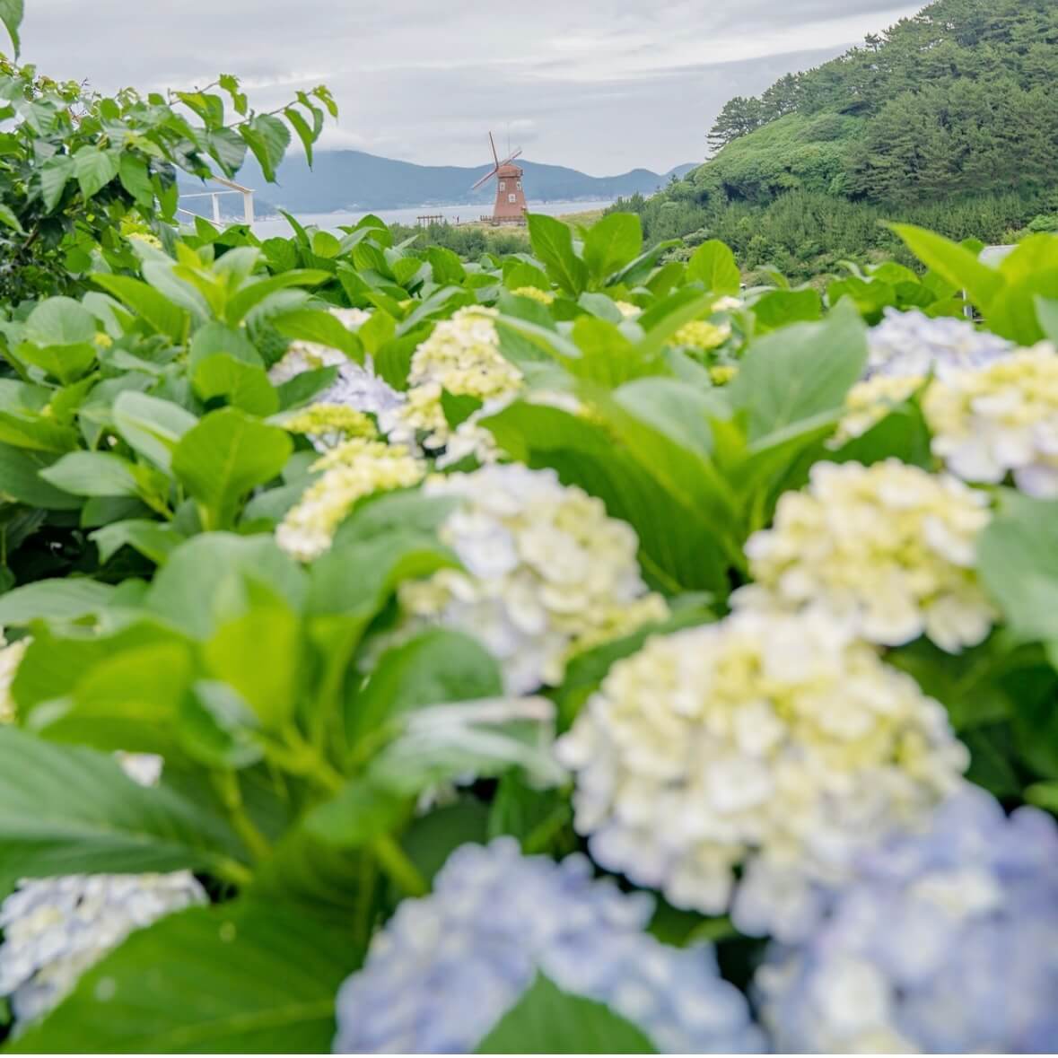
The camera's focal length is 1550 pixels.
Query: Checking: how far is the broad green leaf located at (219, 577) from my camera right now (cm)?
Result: 116.1 cm
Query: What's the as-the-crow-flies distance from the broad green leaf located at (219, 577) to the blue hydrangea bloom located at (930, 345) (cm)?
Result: 74.5 cm
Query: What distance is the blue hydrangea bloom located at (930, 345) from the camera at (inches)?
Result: 59.5 in
